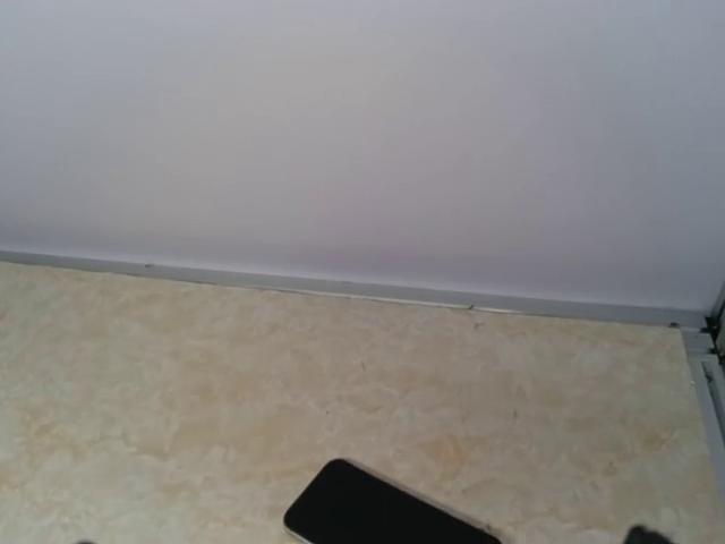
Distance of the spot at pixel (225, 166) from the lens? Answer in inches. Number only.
22.1
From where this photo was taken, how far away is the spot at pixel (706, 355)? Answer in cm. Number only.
51.0
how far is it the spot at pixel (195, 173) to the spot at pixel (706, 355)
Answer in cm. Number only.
54.2
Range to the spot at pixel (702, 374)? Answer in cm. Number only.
49.0
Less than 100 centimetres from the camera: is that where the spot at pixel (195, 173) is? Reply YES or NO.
YES.
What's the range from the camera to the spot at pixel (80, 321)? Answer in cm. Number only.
57.8
